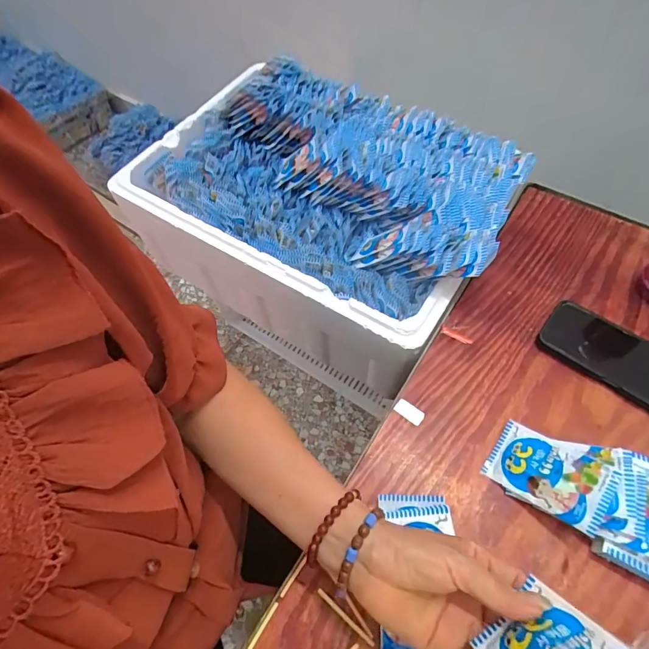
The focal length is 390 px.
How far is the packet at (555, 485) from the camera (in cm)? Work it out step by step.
Opposite edges: (491, 451), (606, 510)
Actual size: about 12.7 cm
Apparent size = sqrt((606 - 491)^2 + (510 - 451)^2) = 129 px
Depth = focal length * actual size / apparent size = 390 * 12.7 / 129 = 38.4 cm
